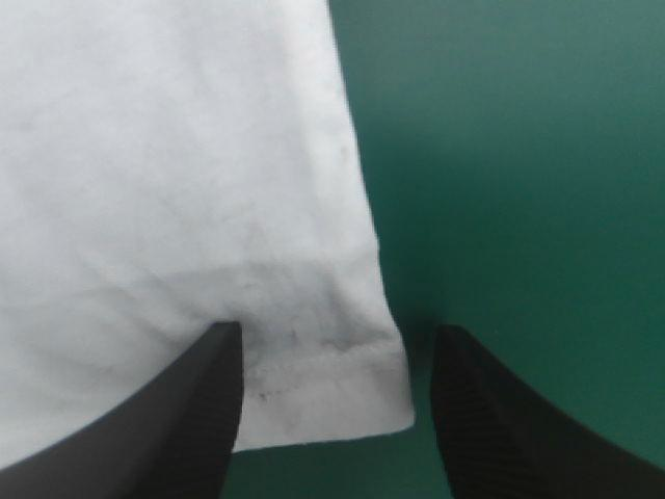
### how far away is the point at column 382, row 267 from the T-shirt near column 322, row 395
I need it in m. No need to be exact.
0.04 m

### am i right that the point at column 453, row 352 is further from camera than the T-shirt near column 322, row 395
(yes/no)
no

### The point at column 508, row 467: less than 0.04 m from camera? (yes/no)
no

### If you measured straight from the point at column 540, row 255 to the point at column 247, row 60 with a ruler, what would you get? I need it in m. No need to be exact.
My estimate is 0.07 m.

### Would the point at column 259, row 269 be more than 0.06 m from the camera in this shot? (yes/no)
yes

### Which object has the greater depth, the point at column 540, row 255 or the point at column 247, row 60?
The point at column 540, row 255 is further away.

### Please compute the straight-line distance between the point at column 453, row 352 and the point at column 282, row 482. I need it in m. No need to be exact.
It comes to 0.07 m.

